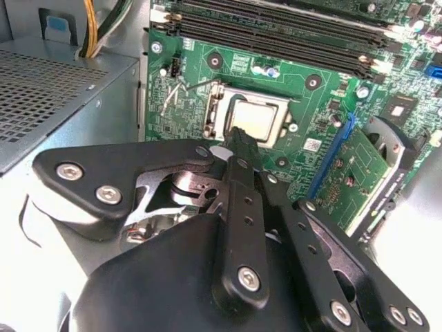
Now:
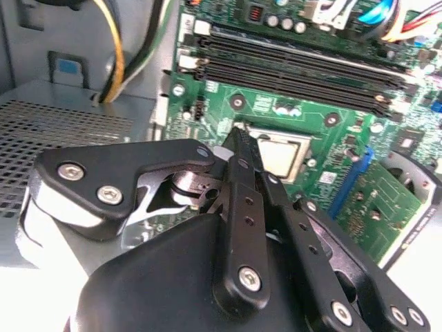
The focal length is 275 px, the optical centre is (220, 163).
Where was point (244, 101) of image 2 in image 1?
[221, 60]
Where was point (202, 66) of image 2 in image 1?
[173, 21]
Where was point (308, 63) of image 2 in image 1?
[284, 19]
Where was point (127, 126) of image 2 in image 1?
[98, 77]
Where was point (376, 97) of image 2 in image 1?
[360, 58]
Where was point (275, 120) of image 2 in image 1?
[253, 80]
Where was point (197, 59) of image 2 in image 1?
[167, 14]
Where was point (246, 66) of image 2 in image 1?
[220, 22]
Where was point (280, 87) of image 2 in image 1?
[256, 45]
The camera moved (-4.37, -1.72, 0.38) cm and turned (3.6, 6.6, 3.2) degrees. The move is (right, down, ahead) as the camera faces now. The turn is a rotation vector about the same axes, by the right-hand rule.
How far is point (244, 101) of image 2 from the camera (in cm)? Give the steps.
Match in image 1: (221, 60)
Lens distortion: small
With the camera's turn undone = (221, 60) rotated by (-3.6, -6.6, -3.2) degrees = (184, 80)
Disparity in x = 184 − 244 = -60 px
Pixels from centre = 184 − 220 = -36 px
Depth = (focal length × move right − pixels from centre × move ahead) ÷ disparity = (275 × (-4.37) − (-36) × 0.38) ÷ (-60) = (-1201.75 − (-13.68)) ÷ (-60) = -1188.07 ÷ (-60) = 19.8 cm
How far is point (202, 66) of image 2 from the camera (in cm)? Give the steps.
Match in image 1: (173, 21)
Lens distortion: small
With the camera's turn undone = (173, 21) rotated by (-3.6, -6.6, -3.2) degrees = (134, 42)
Disparity in x = 134 − 202 = -68 px
Pixels from centre = 134 − 220 = -86 px
Depth = (focal length × move right − pixels from centre × move ahead) ÷ disparity = (275 × (-4.37) − (-86) × 0.38) ÷ (-68) = (-1201.75 − (-32.68)) ÷ (-68) = -1169.07 ÷ (-68) = 17.2 cm
